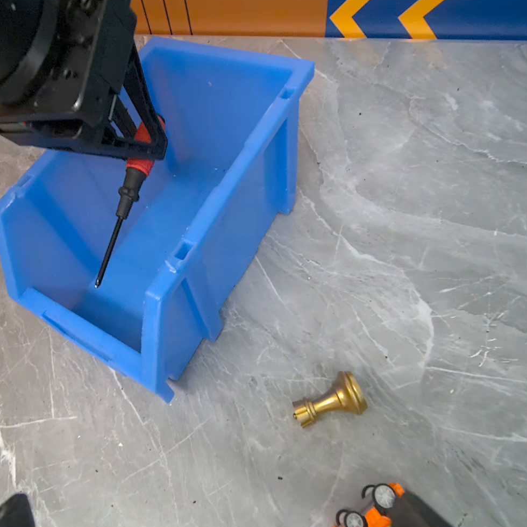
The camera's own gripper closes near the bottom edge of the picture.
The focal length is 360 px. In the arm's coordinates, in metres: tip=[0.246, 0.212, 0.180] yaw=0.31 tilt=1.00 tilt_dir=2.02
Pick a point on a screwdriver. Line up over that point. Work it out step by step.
Screwdriver: at (139, 168)
Spot straight below the gripper: (261, 518)
Offset right in the picture ≈ -0.063 m
Offset up in the picture ≈ 0.203 m
Picture right, in the arm's axes = (cos(yaw), sin(yaw)) = (cos(0.31), sin(0.31)) = (0.952, 0.305)
Picture up, in the arm's axes = (-sin(yaw), cos(yaw)) = (-0.305, 0.952)
Move = offset right × picture right + offset up × picture up = -0.063 × (0.952, 0.305) + 0.203 × (-0.305, 0.952) = (-0.122, 0.174) m
Target = tip + move = (0.246, 0.212) + (-0.122, 0.174) = (0.124, 0.386) m
Distance to move = √((-0.122)² + 0.174²) = 0.213 m
Lined up already (within 0.02 m)? 0.213 ≥ 0.02, so no
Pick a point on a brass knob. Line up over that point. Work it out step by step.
Brass knob: at (343, 399)
Spot straight below the gripper: (261, 518)
Offset right in the picture ≈ 0.062 m
Offset up in the picture ≈ 0.064 m
Picture right, in the arm's axes = (cos(yaw), sin(yaw)) = (cos(0.31), sin(0.31)) = (0.952, 0.305)
Picture up, in the arm's axes = (-sin(yaw), cos(yaw)) = (-0.305, 0.952)
Move = offset right × picture right + offset up × picture up = 0.062 × (0.952, 0.305) + 0.064 × (-0.305, 0.952) = (0.040, 0.080) m
Target = tip + move = (0.246, 0.212) + (0.040, 0.080) = (0.286, 0.292) m
Distance to move = √(0.040² + 0.080²) = 0.089 m
Lined up already (within 0.02 m)? 0.089 ≥ 0.02, so no
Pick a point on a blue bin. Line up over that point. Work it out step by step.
Blue bin: at (214, 192)
Spot straight below the gripper: (261, 518)
Offset right in the picture ≈ -0.008 m
Offset up in the picture ≈ 0.165 m
Picture right, in the arm's axes = (cos(yaw), sin(yaw)) = (cos(0.31), sin(0.31)) = (0.952, 0.305)
Picture up, in the arm's axes = (-sin(yaw), cos(yaw)) = (-0.305, 0.952)
Move = offset right × picture right + offset up × picture up = -0.008 × (0.952, 0.305) + 0.165 × (-0.305, 0.952) = (-0.058, 0.155) m
Target = tip + move = (0.246, 0.212) + (-0.058, 0.155) = (0.188, 0.367) m
Distance to move = √((-0.058)² + 0.155²) = 0.165 m
Lined up already (within 0.02 m)? 0.165 ≥ 0.02, so no
